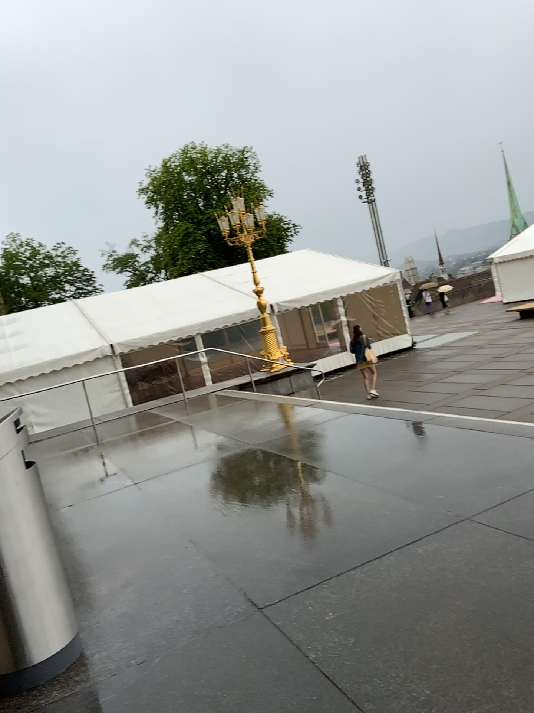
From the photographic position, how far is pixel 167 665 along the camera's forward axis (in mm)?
2711

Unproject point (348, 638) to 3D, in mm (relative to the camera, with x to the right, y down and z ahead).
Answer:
(347, 1235, 2596)

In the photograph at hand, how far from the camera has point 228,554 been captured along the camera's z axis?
3762 mm

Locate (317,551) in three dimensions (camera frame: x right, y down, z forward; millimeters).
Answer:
(291, 1169, 3535)

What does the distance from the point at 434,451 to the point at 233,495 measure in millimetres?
1706

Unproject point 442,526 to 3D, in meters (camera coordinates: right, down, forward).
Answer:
(1.03, 1.01, 3.51)

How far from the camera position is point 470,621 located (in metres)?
2.51

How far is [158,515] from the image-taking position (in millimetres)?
4723

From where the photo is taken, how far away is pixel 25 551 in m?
2.76

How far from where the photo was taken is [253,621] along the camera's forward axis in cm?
292

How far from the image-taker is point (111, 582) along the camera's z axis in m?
3.69

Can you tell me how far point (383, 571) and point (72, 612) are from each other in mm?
1721

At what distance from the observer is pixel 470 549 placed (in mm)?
3146

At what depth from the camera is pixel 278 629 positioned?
2.79 m
